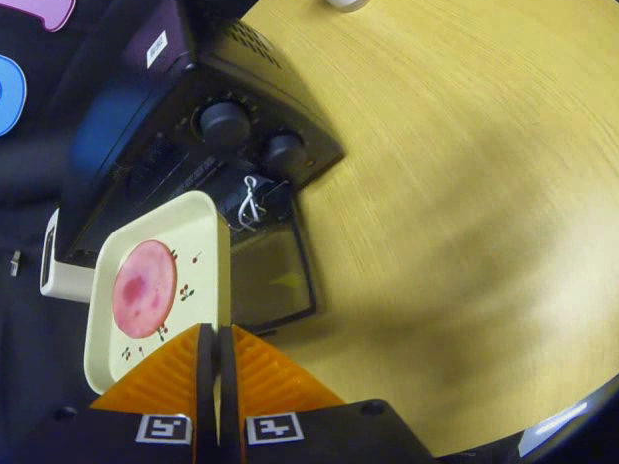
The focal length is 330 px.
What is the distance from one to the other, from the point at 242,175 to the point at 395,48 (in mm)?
230

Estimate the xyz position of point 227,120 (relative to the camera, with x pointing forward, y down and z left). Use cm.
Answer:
(20.2, -8.6, 5.3)

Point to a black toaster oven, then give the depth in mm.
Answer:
[206, 125], 203 mm

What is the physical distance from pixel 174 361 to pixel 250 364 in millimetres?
29

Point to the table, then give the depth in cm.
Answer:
(464, 174), 24.1 cm

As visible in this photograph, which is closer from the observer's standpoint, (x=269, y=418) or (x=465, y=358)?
(x=269, y=418)

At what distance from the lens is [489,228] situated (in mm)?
222

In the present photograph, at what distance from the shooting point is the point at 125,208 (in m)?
0.278

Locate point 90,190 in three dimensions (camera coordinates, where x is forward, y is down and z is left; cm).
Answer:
(25.4, -4.2, 20.3)

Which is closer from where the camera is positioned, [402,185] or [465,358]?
[465,358]

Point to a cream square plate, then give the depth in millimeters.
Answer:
[186, 245], 192 millimeters

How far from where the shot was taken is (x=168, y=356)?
0.111 metres

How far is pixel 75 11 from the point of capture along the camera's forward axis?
1.281 ft

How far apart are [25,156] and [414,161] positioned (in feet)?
3.083

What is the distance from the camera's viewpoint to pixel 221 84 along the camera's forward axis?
0.193m

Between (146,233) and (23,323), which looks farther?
(23,323)

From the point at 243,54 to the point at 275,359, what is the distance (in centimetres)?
25.1

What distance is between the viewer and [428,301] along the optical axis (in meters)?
0.243

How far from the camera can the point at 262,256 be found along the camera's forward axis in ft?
1.200

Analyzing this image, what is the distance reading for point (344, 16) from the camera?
343 mm
